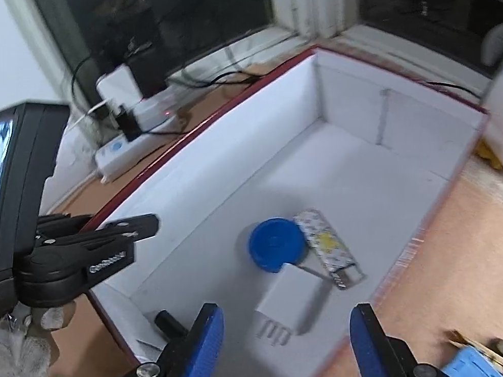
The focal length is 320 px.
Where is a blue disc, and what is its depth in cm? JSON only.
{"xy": [277, 242], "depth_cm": 27.5}
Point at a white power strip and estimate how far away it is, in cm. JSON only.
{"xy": [118, 155], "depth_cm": 35.4}
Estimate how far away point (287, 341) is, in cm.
24.2
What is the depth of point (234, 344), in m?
0.245
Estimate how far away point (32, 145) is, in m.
0.107
